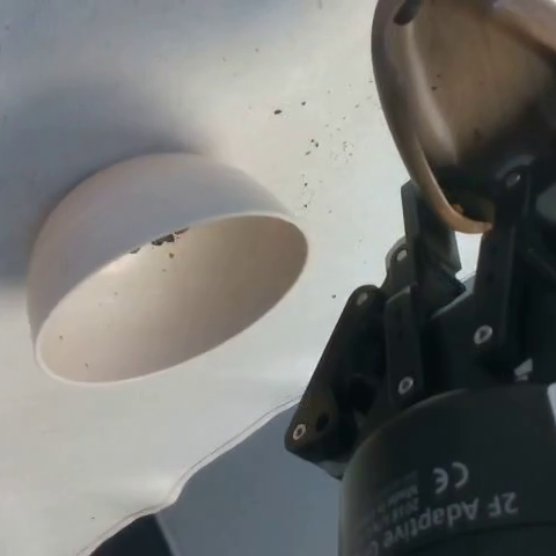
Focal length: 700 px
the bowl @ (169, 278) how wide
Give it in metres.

0.10 metres wide.

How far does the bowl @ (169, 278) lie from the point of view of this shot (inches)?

14 inches, roughly.

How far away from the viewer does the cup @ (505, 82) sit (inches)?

8 inches from the camera.

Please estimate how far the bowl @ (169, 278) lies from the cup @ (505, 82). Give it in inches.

Approximately 8 inches.

